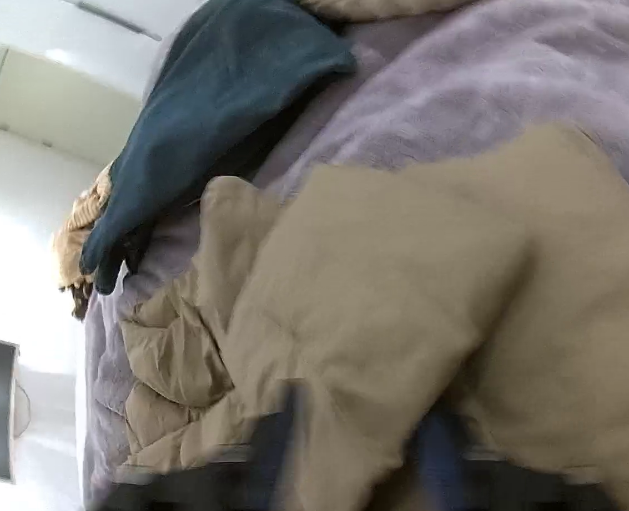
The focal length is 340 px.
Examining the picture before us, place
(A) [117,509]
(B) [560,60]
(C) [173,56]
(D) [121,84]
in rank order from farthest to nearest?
(D) [121,84], (C) [173,56], (B) [560,60], (A) [117,509]

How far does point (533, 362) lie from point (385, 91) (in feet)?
0.84

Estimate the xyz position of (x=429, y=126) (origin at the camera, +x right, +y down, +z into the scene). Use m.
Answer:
(0.076, -0.092, 0.214)

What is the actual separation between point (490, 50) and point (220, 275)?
261 mm

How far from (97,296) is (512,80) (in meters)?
1.20

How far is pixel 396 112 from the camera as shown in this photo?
0.24m

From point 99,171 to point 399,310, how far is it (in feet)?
10.17

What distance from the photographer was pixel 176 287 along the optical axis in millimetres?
324

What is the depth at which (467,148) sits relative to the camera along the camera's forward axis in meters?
0.19

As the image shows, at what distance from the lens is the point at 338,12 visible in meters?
0.29

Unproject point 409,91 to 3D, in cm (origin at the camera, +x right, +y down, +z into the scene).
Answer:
(7.4, -13.9, 25.2)

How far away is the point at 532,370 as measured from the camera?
9.0cm

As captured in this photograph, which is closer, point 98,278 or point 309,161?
point 309,161

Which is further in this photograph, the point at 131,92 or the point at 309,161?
the point at 131,92

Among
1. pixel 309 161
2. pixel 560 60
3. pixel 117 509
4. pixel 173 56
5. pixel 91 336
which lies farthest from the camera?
pixel 91 336

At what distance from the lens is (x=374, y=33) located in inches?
11.55

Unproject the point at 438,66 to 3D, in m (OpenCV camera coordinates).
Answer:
(0.095, -0.160, 0.238)

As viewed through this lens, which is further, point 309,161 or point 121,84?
point 121,84

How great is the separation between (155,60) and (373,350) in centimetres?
65.7

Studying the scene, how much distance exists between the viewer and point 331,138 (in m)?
0.30

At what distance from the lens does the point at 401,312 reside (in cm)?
10.2

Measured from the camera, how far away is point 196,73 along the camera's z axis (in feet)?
1.15

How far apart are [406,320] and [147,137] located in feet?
1.26
